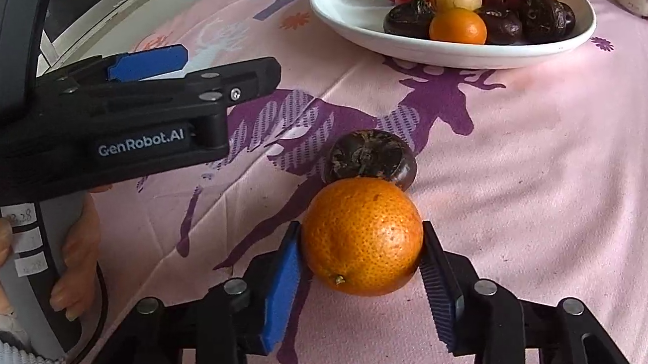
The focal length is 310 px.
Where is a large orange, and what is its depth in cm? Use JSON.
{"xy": [361, 227], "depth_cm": 9.7}
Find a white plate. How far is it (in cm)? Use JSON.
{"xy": [347, 0], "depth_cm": 27.5}
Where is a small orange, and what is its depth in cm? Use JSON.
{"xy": [458, 25], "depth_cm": 16.9}
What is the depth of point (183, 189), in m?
0.172
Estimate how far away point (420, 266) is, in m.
0.107
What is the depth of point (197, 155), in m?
0.083
